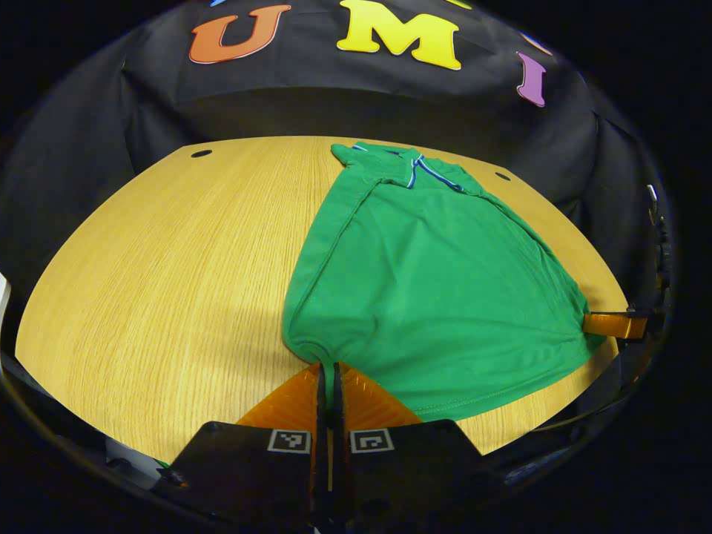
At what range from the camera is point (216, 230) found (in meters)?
0.23

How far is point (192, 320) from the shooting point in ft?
0.49

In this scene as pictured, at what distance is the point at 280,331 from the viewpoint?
158mm

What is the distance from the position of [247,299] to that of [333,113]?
24.03 inches

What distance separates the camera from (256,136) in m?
0.54

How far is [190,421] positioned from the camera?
0.307 feet

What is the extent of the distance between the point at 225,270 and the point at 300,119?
572 millimetres

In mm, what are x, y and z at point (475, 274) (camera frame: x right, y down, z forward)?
(124, 8, 224)

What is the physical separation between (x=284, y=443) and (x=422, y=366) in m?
0.12

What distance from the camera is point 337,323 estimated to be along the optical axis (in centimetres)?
16.8

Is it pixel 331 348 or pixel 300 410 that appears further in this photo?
pixel 331 348

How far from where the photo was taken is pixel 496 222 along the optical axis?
1.014 ft

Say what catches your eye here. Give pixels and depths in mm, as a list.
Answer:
- green shirt [437,289]: 203 mm
- wooden table [170,267]: 179 mm

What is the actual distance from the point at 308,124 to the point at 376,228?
51.4 centimetres

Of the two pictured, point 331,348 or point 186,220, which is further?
point 186,220

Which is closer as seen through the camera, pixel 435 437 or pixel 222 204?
pixel 435 437

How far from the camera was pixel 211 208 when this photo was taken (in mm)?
256

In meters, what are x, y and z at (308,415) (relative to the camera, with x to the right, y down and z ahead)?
(-0.019, 0.074, 0.084)
